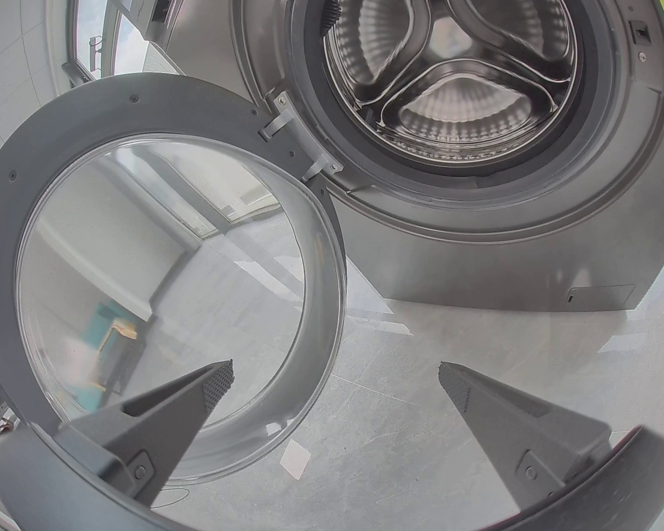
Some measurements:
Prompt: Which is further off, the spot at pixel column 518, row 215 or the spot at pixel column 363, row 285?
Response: The spot at pixel column 363, row 285 lies farther out.

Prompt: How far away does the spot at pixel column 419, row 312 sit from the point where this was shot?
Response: It's roughly 20.8 inches from the lens.

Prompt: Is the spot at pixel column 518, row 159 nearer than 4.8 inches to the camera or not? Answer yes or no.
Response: no

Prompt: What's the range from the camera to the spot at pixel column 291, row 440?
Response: Around 19.6 inches.

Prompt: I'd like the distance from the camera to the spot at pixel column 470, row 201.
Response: It's about 9.4 inches away.

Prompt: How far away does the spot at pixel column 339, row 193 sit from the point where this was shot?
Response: I'd estimate 13.0 inches.

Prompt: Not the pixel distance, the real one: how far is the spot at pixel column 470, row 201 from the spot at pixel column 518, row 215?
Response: Roughly 2.4 inches.

